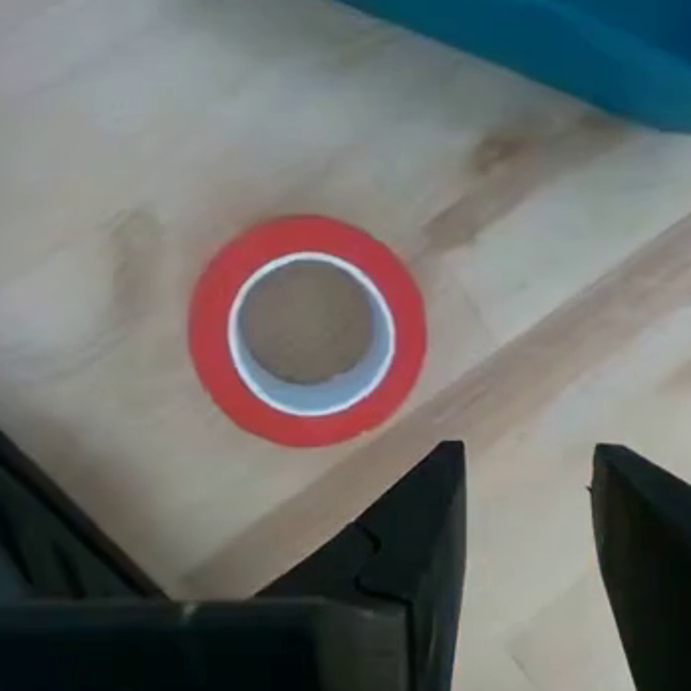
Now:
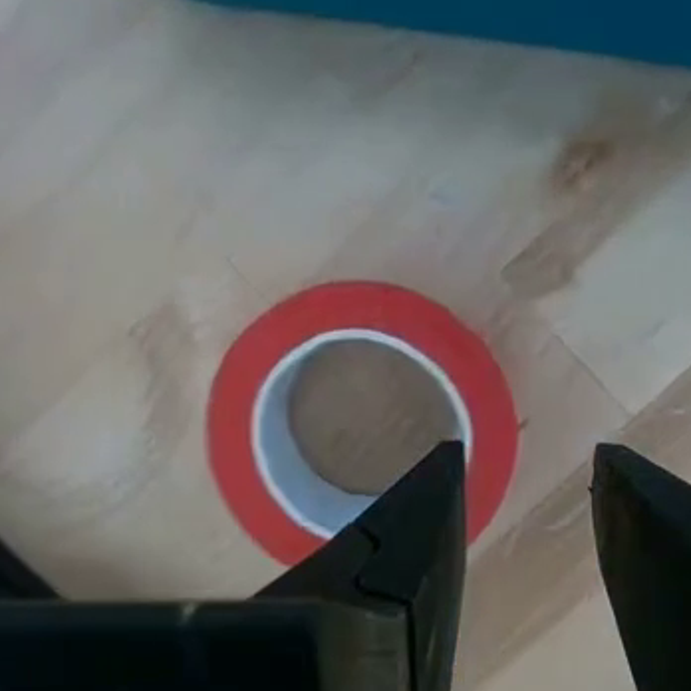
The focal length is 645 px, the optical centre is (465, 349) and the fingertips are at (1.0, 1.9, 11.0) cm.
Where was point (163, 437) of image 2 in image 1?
[128, 317]
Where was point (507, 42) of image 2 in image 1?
[451, 48]
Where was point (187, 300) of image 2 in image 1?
[159, 207]
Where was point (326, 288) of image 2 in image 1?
[299, 218]
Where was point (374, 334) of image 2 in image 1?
[333, 259]
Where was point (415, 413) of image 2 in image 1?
[342, 325]
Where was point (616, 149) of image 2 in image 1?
[520, 149]
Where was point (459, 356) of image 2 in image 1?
[393, 285]
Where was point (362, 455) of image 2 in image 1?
[294, 350]
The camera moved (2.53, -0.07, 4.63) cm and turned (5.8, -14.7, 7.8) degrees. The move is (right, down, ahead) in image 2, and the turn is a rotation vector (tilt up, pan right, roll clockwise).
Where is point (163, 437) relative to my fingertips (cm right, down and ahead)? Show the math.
Same point in image 1: (128, 317)
Lens distortion: small
Corrected for the turn = (128, 317) rotated by (-5.8, 14.7, -7.8) degrees = (320, 414)
Parallax in x = 320 - 163 = 157 px
Pixels from centre = 320 - 465 = -145 px
Depth = (focal length × move right - pixels from centre × move ahead) / parallax = (645 × 2.53 - (-145) × 4.63) / 157 = (1631.85 - (-671.35)) / 157 = 2303.2 / 157 = 14.7 cm
Right of the camera = (x - centre x) × depth / focal length = (163 - 465) × 14.7 / 645 = -6.9 cm
Down from the camera = (y - centre y) × depth / focal length = (437 - 349) × 14.7 / 645 = 2.0 cm
From the fingertips = (right, down, depth) - fingertips = (-6.9, 2.0, 14.7) - (1.0, 1.9, 11.0) = (-7.9, 0.1, 3.7) cm
If I closed now, would that point be between the fingertips? no
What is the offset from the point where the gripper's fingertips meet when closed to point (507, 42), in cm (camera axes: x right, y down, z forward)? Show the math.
Same point in image 1: (451, 48)
Lens distortion: small
Corrected for the turn = (451, 48) rotated by (-5.8, 14.7, -7.8) degrees = (580, 113)
Parallax in x = 580 - 507 = 73 px
Pixels from centre = 580 - 465 = 115 px
Depth = (focal length × move right - pixels from centre × move ahead) / parallax = (645 × 2.53 - 115 × 4.63) / 73 = (1631.85 - 532.45) / 73 = 1099.4 / 73 = 15.1 cm
Right of the camera = (x - centre x) × depth / focal length = (507 - 465) × 15.1 / 645 = 1.0 cm
Down from the camera = (y - centre y) × depth / focal length = (42 - 349) × 15.1 / 645 = -7.2 cm
From the fingertips = (right, down, depth) - fingertips = (1.0, -7.2, 15.1) - (1.0, 1.9, 11.0) = (0.0, -9.1, 4.1) cm
If I closed now, would that point be between the fingertips? no
